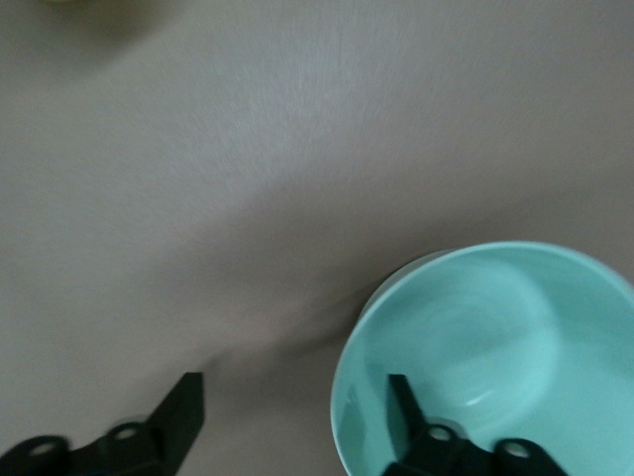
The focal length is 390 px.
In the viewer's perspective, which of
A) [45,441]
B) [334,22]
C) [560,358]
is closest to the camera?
[45,441]

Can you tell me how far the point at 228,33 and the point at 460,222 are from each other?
119 millimetres

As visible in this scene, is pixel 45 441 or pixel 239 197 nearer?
pixel 45 441

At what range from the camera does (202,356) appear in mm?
172

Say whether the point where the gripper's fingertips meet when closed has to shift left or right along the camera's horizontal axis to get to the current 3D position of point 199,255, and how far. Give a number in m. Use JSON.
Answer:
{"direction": "left", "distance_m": 0.041}

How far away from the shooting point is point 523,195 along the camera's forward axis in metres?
0.159

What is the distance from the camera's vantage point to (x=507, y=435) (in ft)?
0.570

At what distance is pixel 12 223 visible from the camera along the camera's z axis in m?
0.160

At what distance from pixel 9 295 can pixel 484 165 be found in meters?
0.211

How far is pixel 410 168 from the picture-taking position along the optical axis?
15.6cm

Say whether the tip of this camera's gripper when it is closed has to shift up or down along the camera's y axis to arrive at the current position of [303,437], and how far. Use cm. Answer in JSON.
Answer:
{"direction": "down", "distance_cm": 3.0}

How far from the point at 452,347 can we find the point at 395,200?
0.068m

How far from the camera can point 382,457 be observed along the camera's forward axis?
0.506 ft

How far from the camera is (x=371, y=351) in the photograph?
16.5cm

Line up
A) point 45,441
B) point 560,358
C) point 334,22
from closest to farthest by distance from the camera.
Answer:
point 45,441 < point 334,22 < point 560,358

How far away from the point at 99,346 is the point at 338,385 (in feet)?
0.361

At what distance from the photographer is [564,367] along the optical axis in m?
0.166

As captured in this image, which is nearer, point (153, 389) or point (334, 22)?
point (334, 22)

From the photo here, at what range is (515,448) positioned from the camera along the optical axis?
0.328 ft

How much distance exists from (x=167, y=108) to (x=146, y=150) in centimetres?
1.9

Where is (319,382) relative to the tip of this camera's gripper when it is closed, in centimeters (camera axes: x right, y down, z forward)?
(1.0, 0.2, 1.1)

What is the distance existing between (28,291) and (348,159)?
0.150m

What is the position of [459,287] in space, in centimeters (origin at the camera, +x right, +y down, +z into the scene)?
(5.8, 1.9, 16.0)

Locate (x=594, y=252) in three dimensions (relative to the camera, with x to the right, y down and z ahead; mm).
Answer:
(118, 4, 164)

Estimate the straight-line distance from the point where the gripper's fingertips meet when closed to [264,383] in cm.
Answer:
1.9

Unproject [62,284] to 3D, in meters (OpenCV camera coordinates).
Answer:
(-0.112, 0.018, 0.165)
